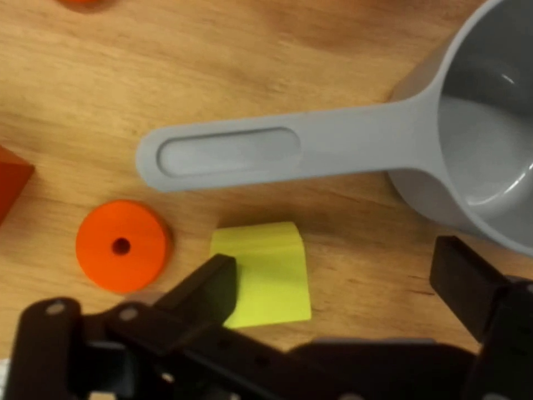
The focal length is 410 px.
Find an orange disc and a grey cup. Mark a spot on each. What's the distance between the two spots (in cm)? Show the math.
Orange disc: at (123, 243), depth ≈ 16.5 cm
Grey cup: at (481, 138), depth ≈ 17.5 cm
Offset across the image ≈ 15.7 cm
Depth offset = 17.5 - 16.5 = 1.0 cm
Total distance = sqrt(offset across the image^2 + depth offset^2) = sqrt(15.7^2 + 1.0^2) = 15.7 cm
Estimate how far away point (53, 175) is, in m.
0.167
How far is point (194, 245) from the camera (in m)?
0.172
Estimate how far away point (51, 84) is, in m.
0.166
